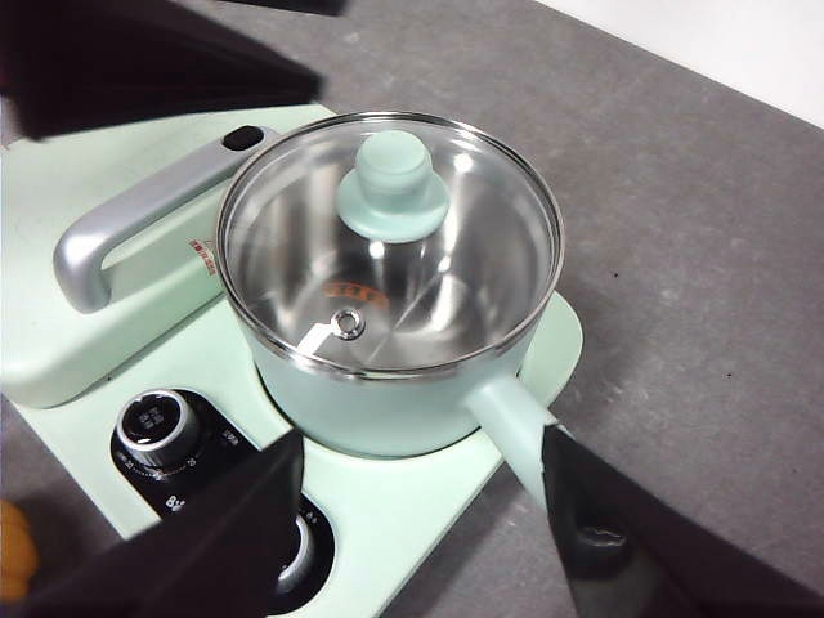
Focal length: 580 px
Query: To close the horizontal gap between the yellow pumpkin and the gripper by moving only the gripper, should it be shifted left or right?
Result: Left.
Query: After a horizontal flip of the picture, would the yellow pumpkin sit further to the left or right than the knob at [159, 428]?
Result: Right.
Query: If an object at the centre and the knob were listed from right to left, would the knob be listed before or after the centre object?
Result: After.
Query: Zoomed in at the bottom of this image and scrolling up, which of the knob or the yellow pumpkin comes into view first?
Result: The yellow pumpkin.
